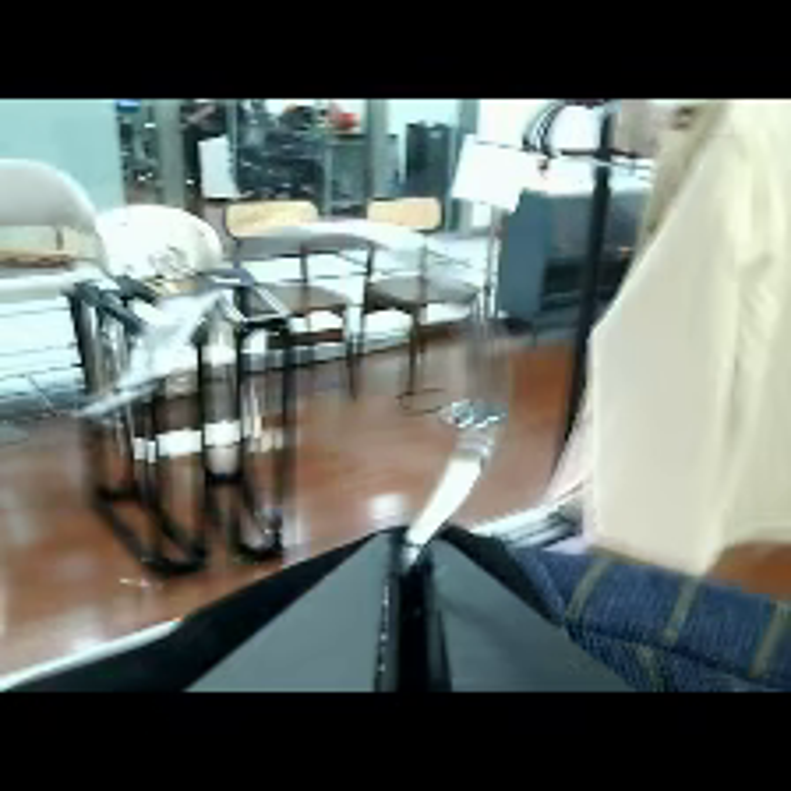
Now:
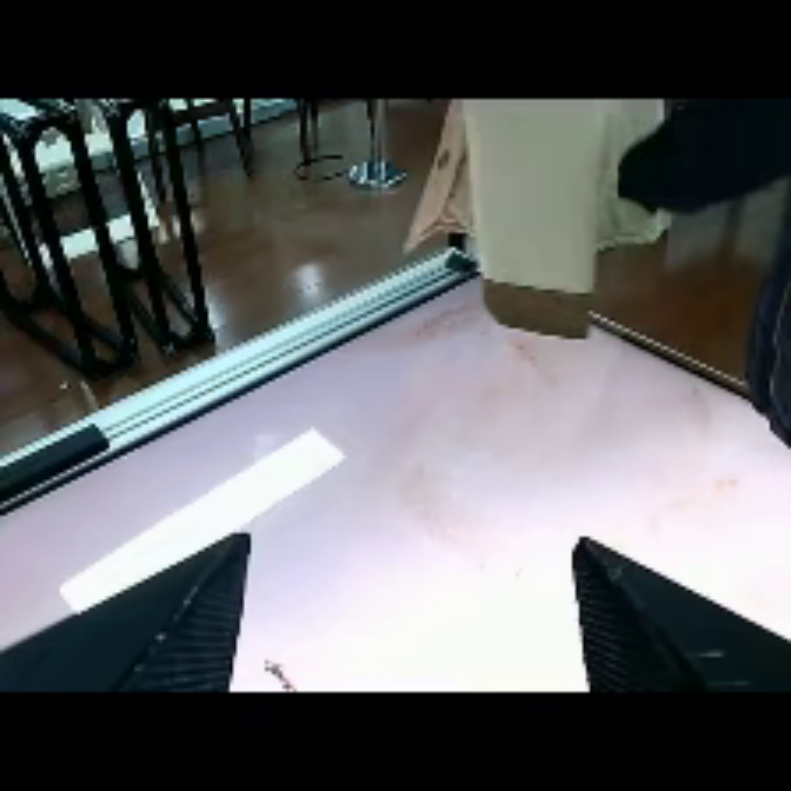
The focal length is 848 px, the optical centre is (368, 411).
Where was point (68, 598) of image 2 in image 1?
out of view
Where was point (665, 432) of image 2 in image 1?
out of view
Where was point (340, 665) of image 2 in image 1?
out of view
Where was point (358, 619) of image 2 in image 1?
out of view
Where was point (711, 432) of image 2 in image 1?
out of view
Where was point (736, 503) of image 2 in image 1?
out of view
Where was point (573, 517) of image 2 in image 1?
out of view
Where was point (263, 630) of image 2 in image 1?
out of view
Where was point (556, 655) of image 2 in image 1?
out of view
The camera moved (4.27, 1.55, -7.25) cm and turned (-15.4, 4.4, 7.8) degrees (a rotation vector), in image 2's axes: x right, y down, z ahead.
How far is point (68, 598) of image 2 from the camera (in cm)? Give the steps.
Match in image 1: out of view, so can't triangulate
Depth ≈ 87.4 cm
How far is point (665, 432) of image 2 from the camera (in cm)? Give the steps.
Match in image 1: out of view, so can't triangulate
Depth ≈ 103.7 cm
